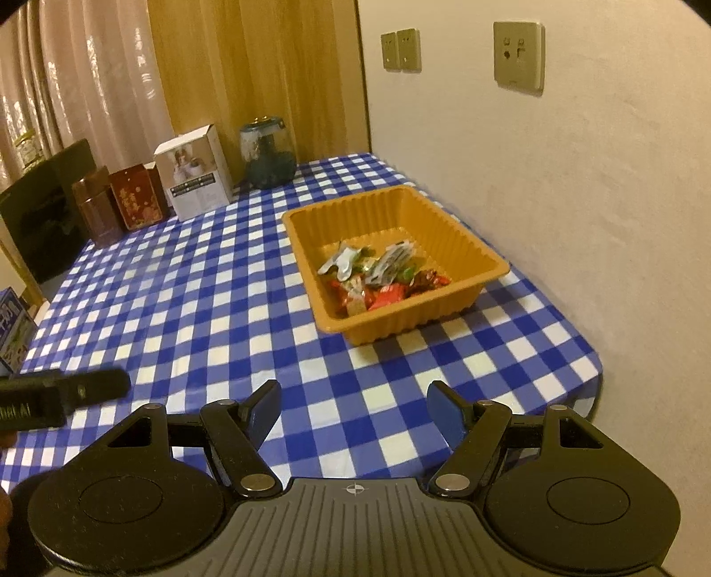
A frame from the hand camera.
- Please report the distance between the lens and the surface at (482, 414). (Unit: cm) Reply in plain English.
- The surface at (482, 414) appears at a camera distance of 8.5 centimetres.
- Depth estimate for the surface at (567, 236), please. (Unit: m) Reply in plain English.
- The distance between the lens and the surface at (567, 236) is 0.325 metres.
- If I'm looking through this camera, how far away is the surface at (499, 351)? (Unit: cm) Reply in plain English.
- From the viewpoint of this photo, the surface at (499, 351) is 33.7 centimetres away.
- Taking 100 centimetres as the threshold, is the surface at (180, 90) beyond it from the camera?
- no
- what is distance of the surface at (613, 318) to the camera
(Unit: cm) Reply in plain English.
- The surface at (613, 318) is at a depth of 28.0 centimetres.
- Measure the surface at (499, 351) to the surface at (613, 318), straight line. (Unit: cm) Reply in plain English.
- Between the surface at (499, 351) and the surface at (613, 318), the distance is 14.0 centimetres.
